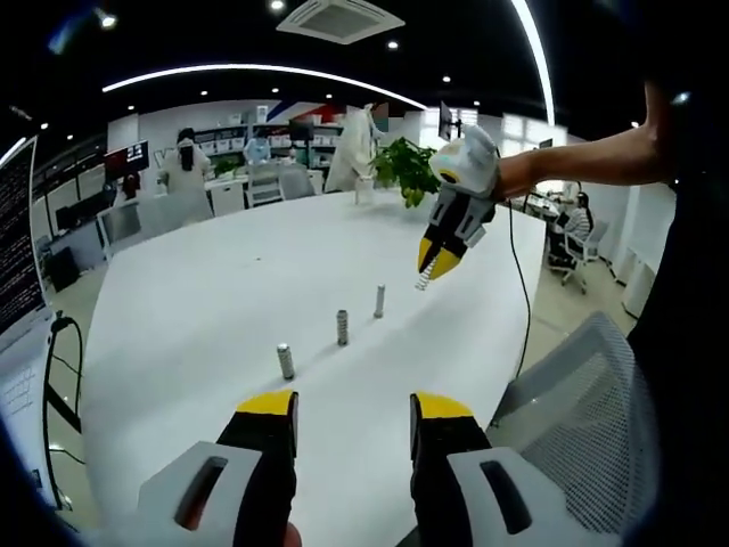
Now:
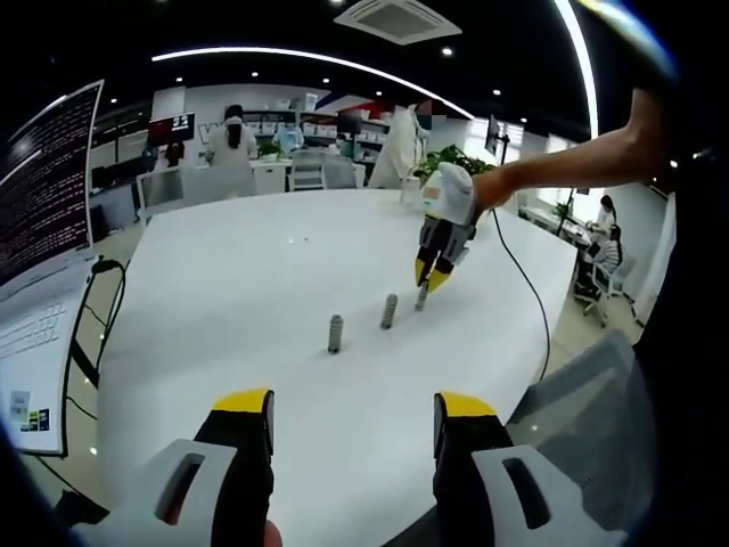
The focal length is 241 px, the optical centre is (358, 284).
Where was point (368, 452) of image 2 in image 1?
[340, 479]
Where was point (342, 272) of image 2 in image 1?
[297, 288]
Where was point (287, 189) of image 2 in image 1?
[247, 206]
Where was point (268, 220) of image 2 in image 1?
[223, 243]
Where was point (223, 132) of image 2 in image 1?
[176, 157]
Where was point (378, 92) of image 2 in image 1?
[328, 95]
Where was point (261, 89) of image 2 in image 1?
[212, 107]
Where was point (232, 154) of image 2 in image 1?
[187, 178]
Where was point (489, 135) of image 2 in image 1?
[441, 122]
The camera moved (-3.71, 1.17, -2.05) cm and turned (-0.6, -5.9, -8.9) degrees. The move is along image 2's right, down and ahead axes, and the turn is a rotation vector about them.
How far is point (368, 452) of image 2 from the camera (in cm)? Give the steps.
Match in image 1: (340, 479)
Lens distortion: too large to triangulate
Estimated depth ≈ 20.0 cm
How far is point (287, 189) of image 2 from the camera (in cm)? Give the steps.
Match in image 1: (247, 206)
Lens distortion: too large to triangulate
Estimated depth ≈ 286.2 cm
